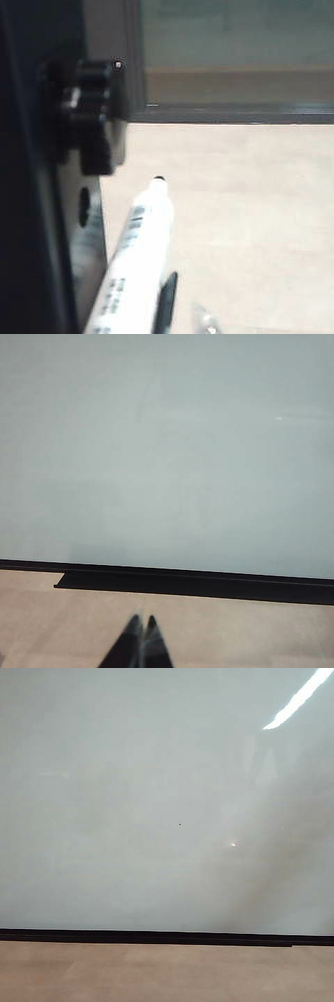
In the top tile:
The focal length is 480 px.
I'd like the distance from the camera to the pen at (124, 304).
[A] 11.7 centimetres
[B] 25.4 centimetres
A
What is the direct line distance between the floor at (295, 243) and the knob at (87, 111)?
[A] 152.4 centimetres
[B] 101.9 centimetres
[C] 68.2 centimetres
A
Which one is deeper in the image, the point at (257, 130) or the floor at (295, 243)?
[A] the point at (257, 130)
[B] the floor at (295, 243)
A
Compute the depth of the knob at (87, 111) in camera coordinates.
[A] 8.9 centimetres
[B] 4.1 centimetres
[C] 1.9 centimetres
A
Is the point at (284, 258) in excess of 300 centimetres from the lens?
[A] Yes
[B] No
B
